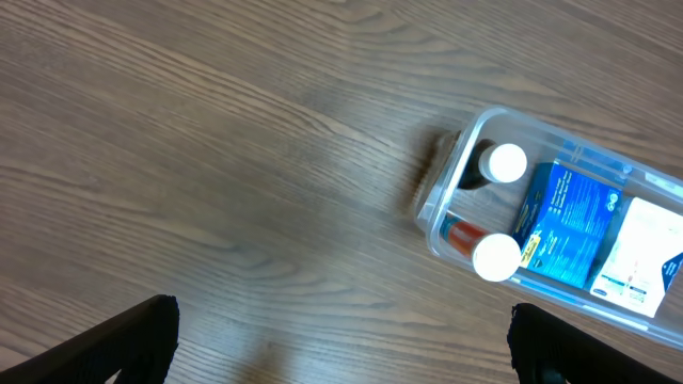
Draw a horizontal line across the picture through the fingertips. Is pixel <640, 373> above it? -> No
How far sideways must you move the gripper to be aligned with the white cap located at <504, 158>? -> Right 12.2 cm
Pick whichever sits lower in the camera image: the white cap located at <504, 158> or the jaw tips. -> The jaw tips
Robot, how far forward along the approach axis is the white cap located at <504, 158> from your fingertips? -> About 17.4 cm
